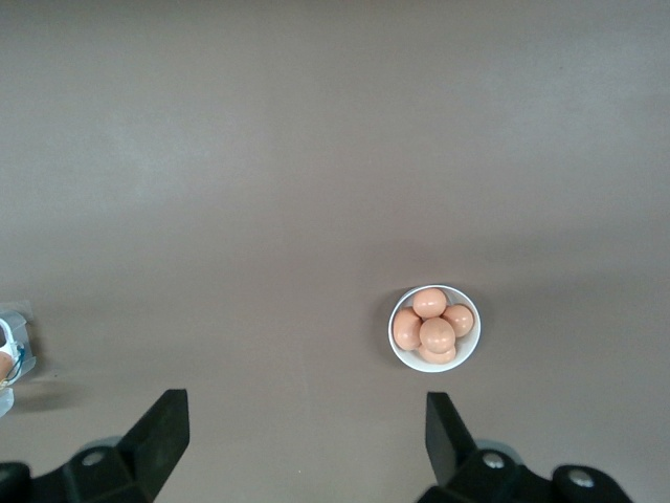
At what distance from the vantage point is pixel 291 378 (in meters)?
0.584

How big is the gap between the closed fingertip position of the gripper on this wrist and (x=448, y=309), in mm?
392

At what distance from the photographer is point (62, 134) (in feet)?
1.739

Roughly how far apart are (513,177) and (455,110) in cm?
11.7

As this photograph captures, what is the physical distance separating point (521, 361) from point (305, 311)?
317 mm

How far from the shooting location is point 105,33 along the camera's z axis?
50.9cm

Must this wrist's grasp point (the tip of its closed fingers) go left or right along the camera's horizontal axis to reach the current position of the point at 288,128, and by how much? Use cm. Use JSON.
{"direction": "left", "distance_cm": 5.3}

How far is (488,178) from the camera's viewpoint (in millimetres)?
535

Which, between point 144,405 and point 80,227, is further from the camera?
point 144,405

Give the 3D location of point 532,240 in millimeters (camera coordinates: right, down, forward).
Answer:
(265, -17, 548)

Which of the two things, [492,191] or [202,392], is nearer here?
[492,191]

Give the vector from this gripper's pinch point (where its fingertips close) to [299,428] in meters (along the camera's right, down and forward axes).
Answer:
(-0.044, 0.199, 0.433)

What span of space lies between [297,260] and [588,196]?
1.313 ft

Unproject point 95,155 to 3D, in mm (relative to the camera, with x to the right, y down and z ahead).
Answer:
(-321, -130, 534)

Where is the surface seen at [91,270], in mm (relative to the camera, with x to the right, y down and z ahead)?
(-343, 25, 561)

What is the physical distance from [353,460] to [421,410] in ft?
0.422

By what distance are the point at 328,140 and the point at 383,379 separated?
13.47 inches

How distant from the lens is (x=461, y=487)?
0.306 feet

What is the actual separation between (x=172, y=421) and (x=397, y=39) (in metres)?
0.511

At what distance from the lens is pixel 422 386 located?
22.98 inches

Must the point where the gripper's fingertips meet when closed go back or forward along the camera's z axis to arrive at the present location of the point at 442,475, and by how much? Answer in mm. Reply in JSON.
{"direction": "back", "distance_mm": 41}

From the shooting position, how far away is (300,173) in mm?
536

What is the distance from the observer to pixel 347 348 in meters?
0.576

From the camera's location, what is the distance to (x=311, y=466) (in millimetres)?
606

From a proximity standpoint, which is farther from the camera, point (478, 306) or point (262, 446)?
point (262, 446)
